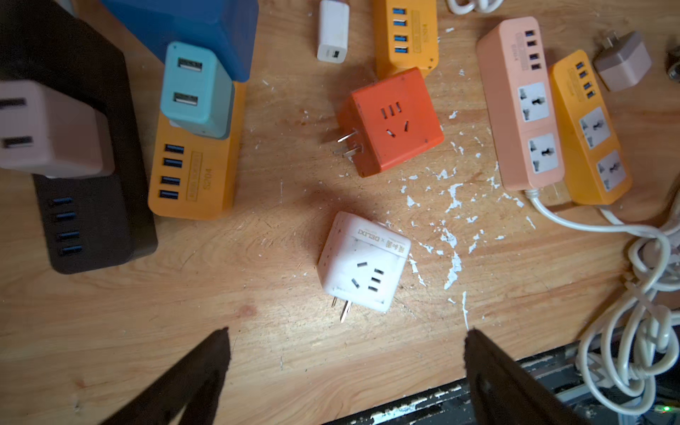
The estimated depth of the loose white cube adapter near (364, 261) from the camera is 17.7 cm.
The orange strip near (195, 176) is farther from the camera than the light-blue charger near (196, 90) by 4.3 cm.
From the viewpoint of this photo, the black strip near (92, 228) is 16.4 cm away.
